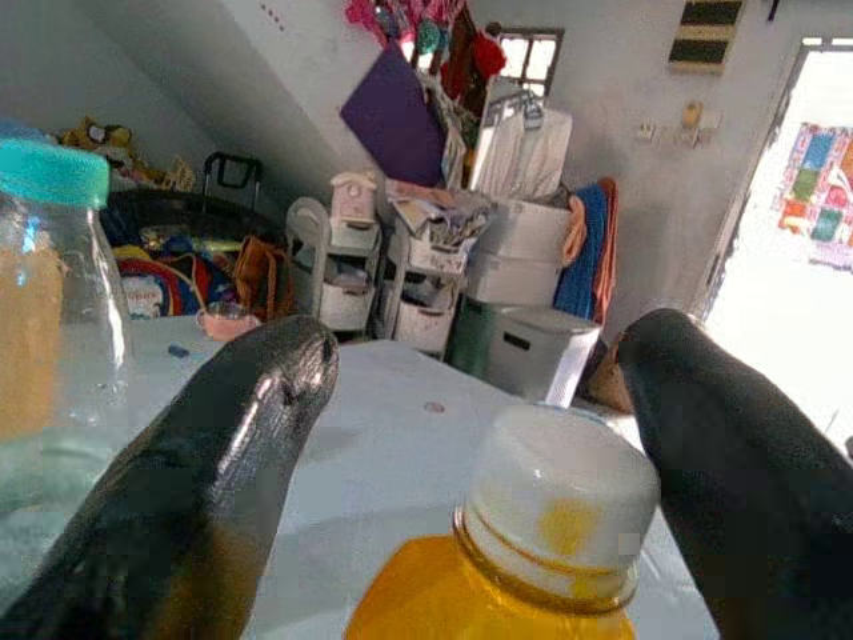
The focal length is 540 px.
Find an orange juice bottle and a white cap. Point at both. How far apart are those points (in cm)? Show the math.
Orange juice bottle: pixel (535, 563), depth ≈ 7.4 cm
White cap: pixel (564, 496), depth ≈ 7.1 cm
Difference in the image plane ≈ 1.1 cm
Depth difference = 7.4 - 7.1 = 0.3 cm
Distance = sqrt(difference in the image plane^2 + depth difference^2) = sqrt(1.1^2 + 0.3^2) = 1.1 cm
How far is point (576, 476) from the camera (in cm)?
7.2
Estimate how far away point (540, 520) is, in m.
0.072
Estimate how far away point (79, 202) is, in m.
0.169
